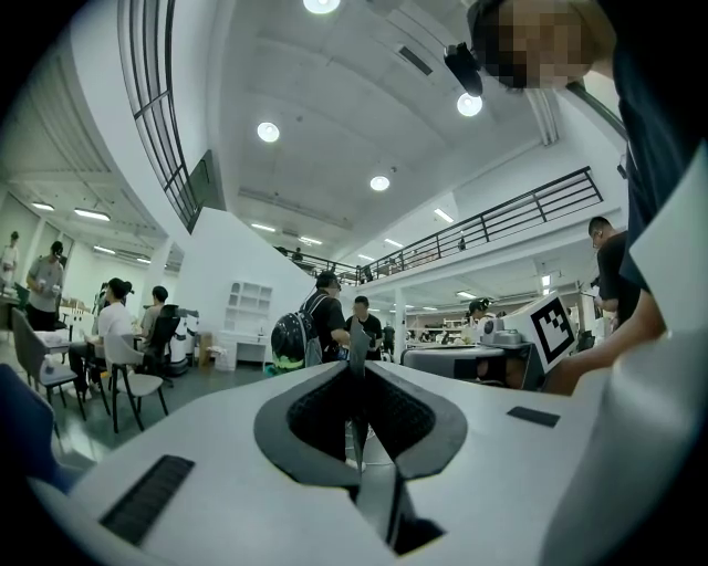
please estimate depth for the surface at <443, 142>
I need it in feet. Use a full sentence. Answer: In camera coordinates, the surface at <443, 142> has a depth of 12.8 ft.
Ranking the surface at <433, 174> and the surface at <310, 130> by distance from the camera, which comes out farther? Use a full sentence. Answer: Of the surface at <433, 174> and the surface at <310, 130>, the one with the larger depth is the surface at <433, 174>.
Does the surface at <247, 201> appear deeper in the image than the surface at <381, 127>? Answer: Yes
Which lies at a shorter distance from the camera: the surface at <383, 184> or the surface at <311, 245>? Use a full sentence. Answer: Looking at the surface at <383, 184> and the surface at <311, 245>, what sits nearer the lens is the surface at <383, 184>.
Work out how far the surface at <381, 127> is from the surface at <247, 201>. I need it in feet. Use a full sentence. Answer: The surface at <381, 127> and the surface at <247, 201> are 21.9 ft apart.
